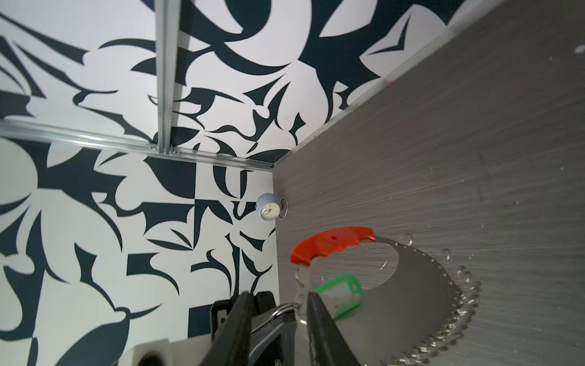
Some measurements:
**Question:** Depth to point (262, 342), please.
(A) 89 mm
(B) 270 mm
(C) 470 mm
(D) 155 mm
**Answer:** (D)

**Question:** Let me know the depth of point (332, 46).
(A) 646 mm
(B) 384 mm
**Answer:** (B)

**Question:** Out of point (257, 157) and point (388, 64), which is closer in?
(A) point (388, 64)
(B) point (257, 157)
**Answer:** (A)

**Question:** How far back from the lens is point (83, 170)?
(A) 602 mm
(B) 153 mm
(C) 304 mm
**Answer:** (A)

